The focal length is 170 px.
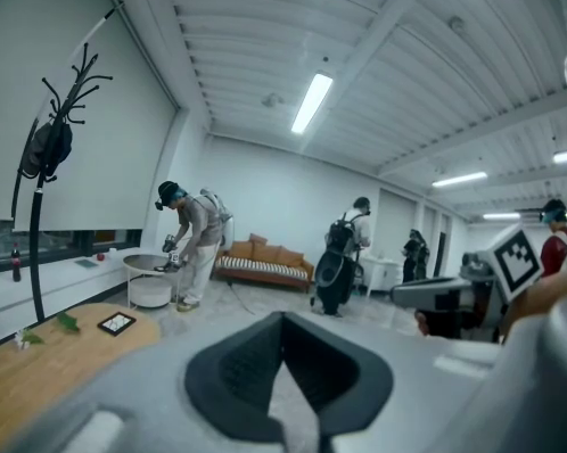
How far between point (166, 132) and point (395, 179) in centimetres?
485.3

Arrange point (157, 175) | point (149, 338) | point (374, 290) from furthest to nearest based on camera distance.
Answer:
point (374, 290) → point (157, 175) → point (149, 338)

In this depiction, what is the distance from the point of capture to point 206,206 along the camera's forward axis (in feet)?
5.300

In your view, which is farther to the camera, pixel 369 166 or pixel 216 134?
pixel 369 166

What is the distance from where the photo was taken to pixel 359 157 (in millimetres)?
3473

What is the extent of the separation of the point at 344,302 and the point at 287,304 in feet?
3.367

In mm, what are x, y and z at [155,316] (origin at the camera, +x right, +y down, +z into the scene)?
(-1181, 845, 1266)

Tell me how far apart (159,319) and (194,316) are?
1.100 ft

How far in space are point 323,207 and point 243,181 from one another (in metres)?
1.761

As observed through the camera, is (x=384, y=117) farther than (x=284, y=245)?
No

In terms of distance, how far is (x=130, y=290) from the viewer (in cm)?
127.7

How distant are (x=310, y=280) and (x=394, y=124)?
2.848 metres

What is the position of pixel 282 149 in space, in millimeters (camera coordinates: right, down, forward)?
(-7, -1581, 3366)

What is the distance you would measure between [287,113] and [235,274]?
9.037 feet

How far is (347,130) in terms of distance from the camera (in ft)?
8.661

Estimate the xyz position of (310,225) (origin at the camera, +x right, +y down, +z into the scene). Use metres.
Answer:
(0.556, -0.013, 3.549)

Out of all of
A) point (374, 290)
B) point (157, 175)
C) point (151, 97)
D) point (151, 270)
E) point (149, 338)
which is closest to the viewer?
point (149, 338)

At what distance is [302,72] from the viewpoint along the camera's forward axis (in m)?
1.644

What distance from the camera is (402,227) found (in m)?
4.075

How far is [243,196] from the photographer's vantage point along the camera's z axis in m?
3.332

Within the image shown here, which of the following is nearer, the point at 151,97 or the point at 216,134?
the point at 151,97

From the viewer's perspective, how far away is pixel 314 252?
11.642 ft

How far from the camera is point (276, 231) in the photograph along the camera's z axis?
3434 mm
